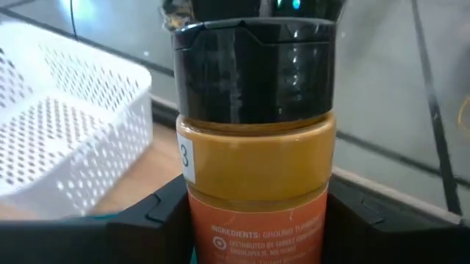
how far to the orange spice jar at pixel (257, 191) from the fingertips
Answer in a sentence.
The gap from the gripper tips to the orange spice jar at pixel (257, 191) is around 4.7 centimeters.
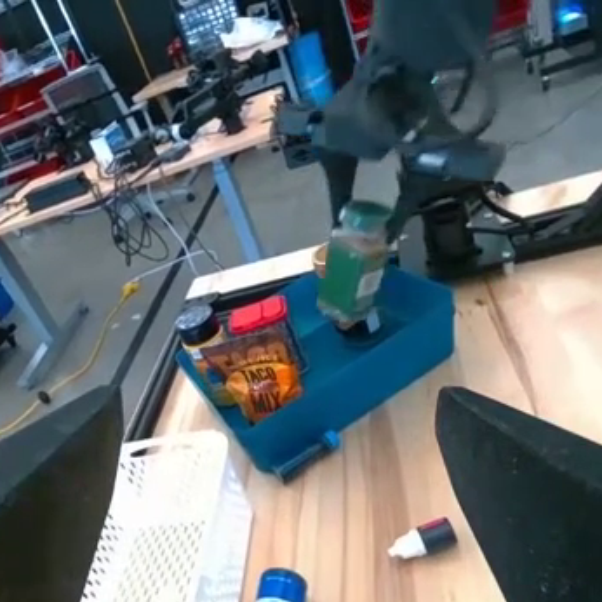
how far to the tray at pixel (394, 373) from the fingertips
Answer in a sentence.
The gap from the gripper tips to the tray at pixel (394, 373) is around 44.9 centimeters.
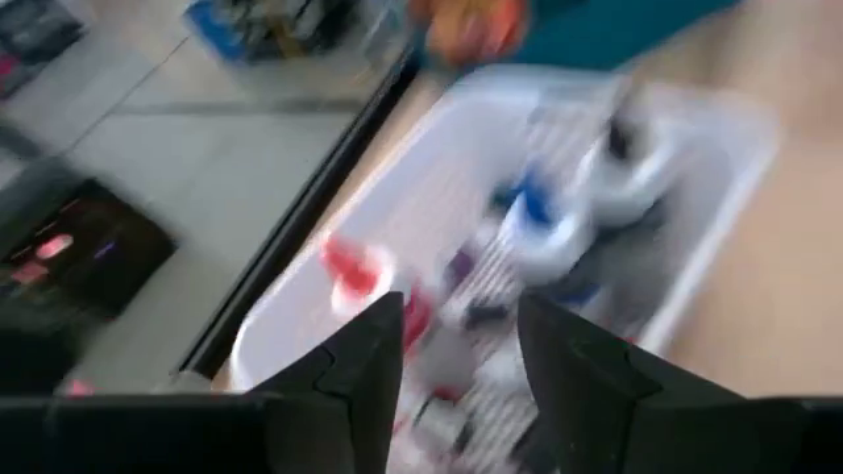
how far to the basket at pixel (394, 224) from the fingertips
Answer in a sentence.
The gap from the gripper tips to the basket at pixel (394, 224) is around 13.1 centimeters.
